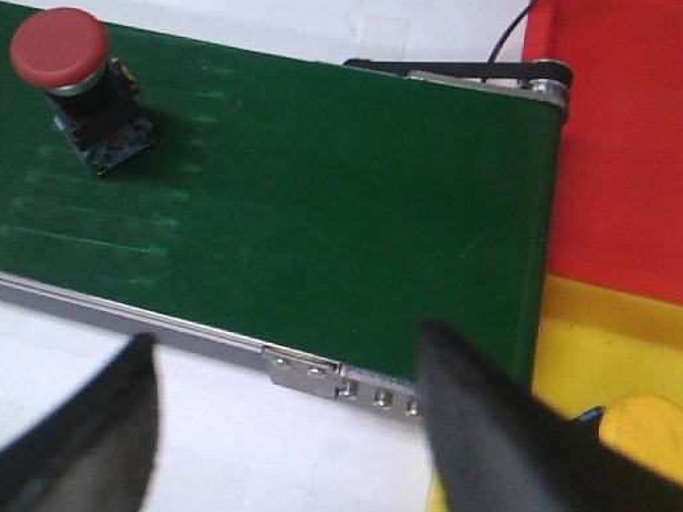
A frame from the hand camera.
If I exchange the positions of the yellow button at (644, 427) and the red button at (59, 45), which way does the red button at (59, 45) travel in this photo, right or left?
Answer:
Right
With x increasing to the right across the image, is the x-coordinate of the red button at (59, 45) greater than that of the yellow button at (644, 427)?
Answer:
No
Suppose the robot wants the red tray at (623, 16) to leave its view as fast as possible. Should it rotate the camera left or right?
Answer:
Left
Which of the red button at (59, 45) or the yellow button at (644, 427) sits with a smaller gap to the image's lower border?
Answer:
The yellow button
